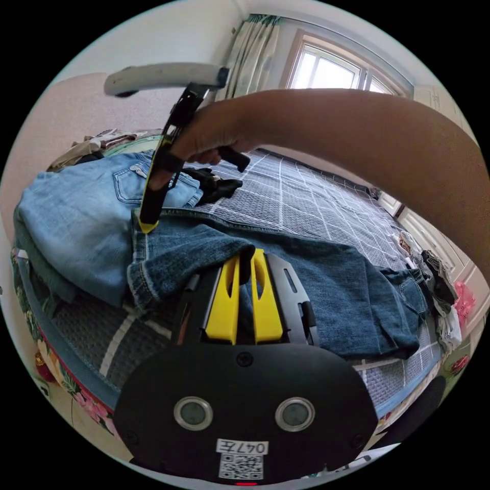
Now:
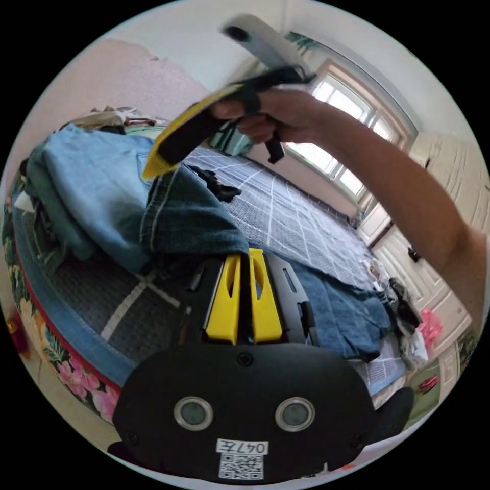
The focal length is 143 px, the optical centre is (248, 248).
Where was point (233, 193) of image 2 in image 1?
[232, 186]
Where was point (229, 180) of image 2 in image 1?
[230, 173]
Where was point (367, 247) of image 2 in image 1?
[392, 218]
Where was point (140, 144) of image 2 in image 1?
[116, 162]
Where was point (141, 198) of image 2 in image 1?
[119, 221]
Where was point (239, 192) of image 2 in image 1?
[240, 184]
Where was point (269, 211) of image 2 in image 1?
[279, 197]
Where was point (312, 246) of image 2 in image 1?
[334, 229]
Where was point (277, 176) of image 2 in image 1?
[284, 158]
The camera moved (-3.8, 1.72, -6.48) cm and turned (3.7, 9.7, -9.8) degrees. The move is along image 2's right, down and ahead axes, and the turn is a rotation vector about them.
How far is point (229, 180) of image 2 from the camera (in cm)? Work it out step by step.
In image 1: (230, 173)
Lens distortion: too large to triangulate
Depth ≈ 74.1 cm
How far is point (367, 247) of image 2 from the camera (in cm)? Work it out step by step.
In image 1: (392, 218)
Lens distortion: too large to triangulate
Depth ≈ 146.5 cm
